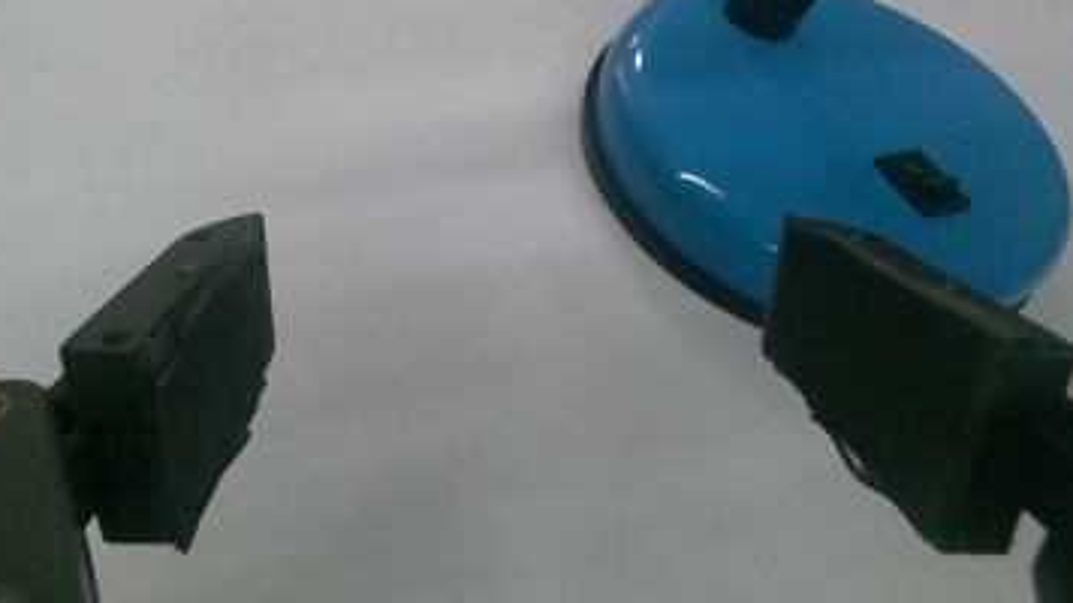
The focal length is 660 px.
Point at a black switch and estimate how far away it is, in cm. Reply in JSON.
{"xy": [932, 188], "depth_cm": 16.9}
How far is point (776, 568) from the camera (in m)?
0.136
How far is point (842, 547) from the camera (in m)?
0.140
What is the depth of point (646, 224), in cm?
18.0
